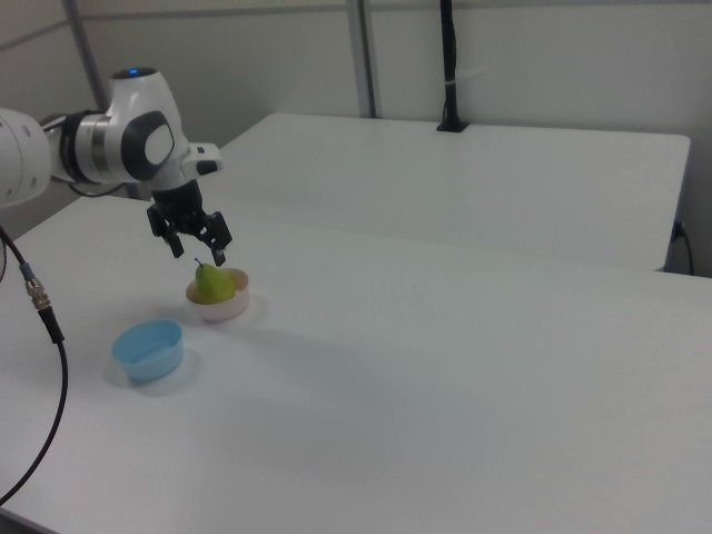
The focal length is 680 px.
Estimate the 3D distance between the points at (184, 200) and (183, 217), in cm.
5.0
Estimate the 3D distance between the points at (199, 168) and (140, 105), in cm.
14.7
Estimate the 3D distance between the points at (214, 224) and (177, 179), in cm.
9.7
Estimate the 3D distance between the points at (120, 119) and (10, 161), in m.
0.258
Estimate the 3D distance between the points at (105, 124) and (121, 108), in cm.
3.3
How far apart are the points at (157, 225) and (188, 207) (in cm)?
10.8
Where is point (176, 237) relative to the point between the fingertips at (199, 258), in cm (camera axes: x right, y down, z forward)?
-4.2, -3.8, 0.0
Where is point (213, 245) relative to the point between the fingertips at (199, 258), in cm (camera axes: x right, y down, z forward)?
3.7, -2.2, -6.0
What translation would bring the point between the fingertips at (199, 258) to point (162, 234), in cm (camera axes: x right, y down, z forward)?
-6.3, -4.3, -0.8
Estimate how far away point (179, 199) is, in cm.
109.3
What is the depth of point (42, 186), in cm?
76.5
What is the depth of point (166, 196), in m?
1.085
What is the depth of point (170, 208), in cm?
109.9
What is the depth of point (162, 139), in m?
0.978
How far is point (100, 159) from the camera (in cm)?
93.9
